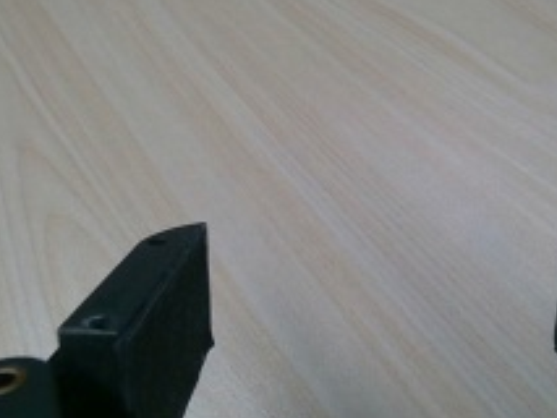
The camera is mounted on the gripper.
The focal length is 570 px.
Range to point column 328, row 246, in cm? Answer in a sentence. -> The range from the camera to point column 328, row 246 is 17.0 cm.
Range to point column 155, row 252, in cm? Answer in a sentence. -> The range from the camera to point column 155, row 252 is 8.8 cm.
Range to point column 228, row 69, in cm? Answer in a sentence. -> The range from the camera to point column 228, row 69 is 23.0 cm.
Range to point column 283, row 155, in cm? Answer in a sentence. -> The range from the camera to point column 283, row 155 is 19.6 cm.
